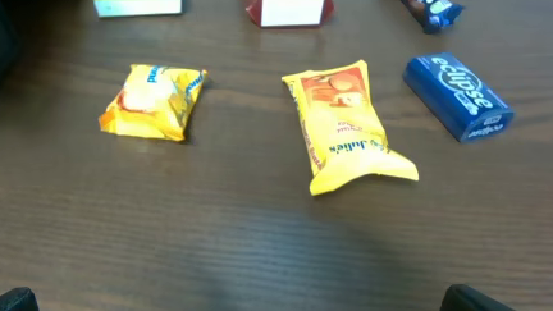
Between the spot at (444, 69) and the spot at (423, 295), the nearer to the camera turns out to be the spot at (423, 295).
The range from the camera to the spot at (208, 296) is 21.6 centimeters.
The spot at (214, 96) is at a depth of 32.1 centimeters.
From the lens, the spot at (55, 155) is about 26.5 centimeters away.
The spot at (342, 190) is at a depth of 27.4 centimeters.
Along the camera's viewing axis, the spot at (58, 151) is 26.8 centimeters out.
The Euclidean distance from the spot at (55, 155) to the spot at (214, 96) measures 12.3 centimeters.
